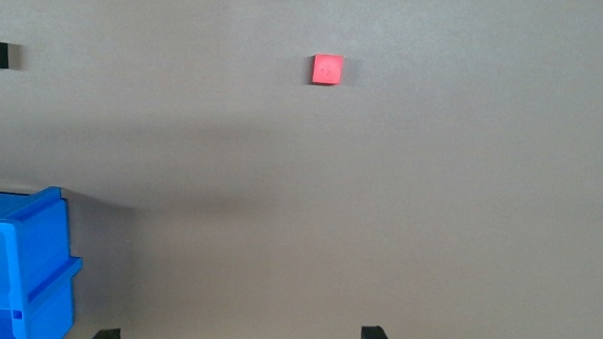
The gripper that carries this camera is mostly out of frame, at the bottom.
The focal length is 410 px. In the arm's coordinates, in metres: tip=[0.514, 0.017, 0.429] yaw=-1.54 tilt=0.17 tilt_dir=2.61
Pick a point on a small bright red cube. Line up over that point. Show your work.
Small bright red cube: at (327, 66)
Where the gripper would land: (285, 151)
Error right in the picture: about 0.056 m
Error up in the picture: about 0.115 m
Picture right, in the arm's axes = (cos(yaw), sin(yaw)) = (cos(-1.54), sin(-1.54)) = (0.031, -1.000)
Picture up, in the arm's axes = (-sin(yaw), cos(yaw)) = (1.000, 0.031)
Move = error right * picture right + error up * picture up = 0.056 * (0.031, -1.000) + 0.115 * (1.000, 0.031) = (0.117, -0.052) m
New position = tip + move = (0.514, 0.017) + (0.117, -0.052) = (0.631, -0.035) m
Distance to move = sqrt(0.117^2 + (-0.052)^2) = 0.128 m
Already lined up (within 0.02 m)? 0.128 >= 0.02, so no
